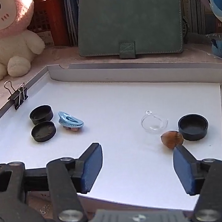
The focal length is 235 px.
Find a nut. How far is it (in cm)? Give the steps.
Position in the image: (172, 139)
Endpoints: (162, 144), (181, 134)
Apparent size = √((181 - 162)² + (144 - 134)²) = 21 px
Real size ≈ 2.2 cm
Depth = focal length · real size / apparent size = 235 · 2.2 / 21 = 24.6 cm
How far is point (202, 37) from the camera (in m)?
0.457
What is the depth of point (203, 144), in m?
0.241
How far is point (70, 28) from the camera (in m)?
0.539
